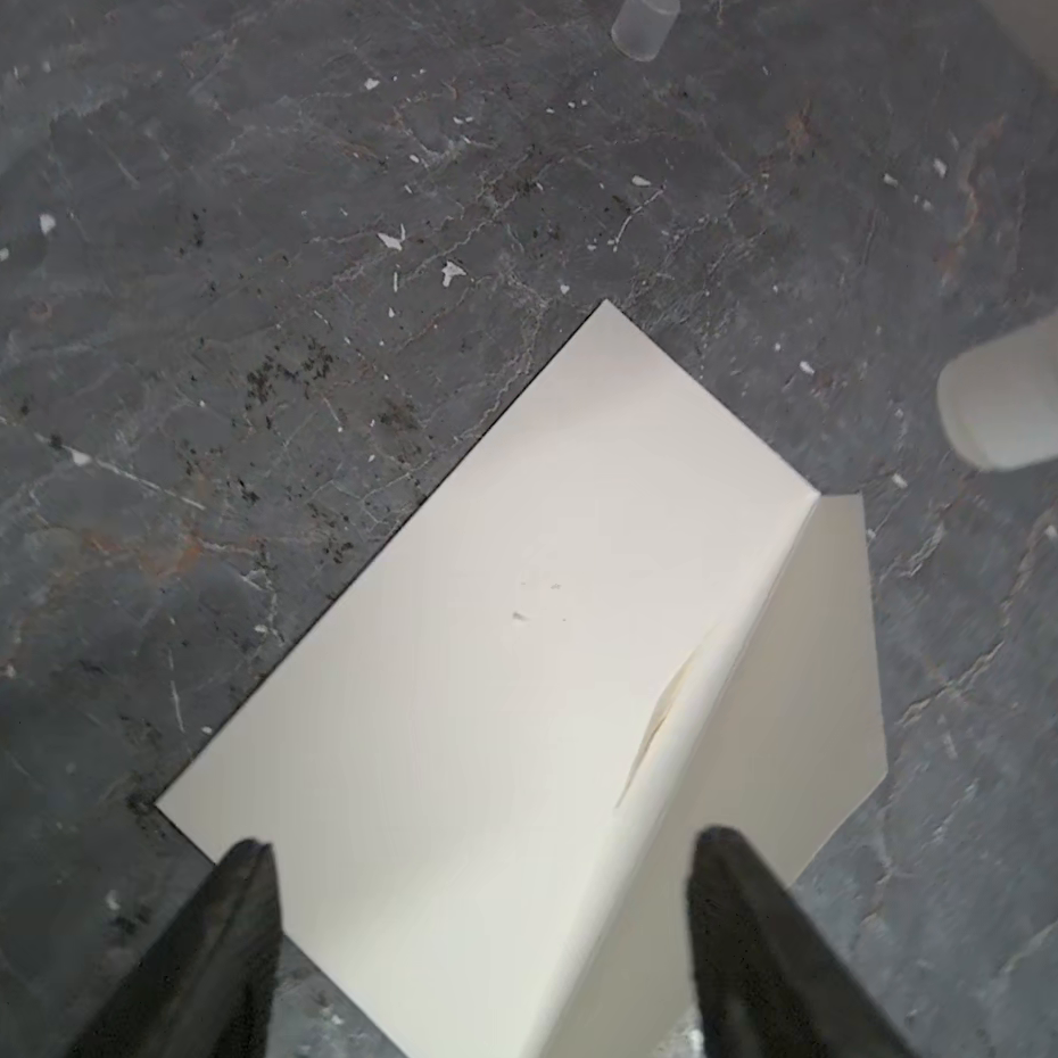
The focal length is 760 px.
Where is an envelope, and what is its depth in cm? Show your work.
Pixel: (493, 656)
Edge pixels: (348, 996), (809, 482)
Size in the image = √((809 - 348)² + (996 - 482)²) = 690 px
Real size ≈ 22.1 cm
Depth = focal length · real size / size in the image = 760 · 22.1 / 690 = 24.3 cm
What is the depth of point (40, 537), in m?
0.202
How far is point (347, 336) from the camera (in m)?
0.258
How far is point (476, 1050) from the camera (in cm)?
18.4
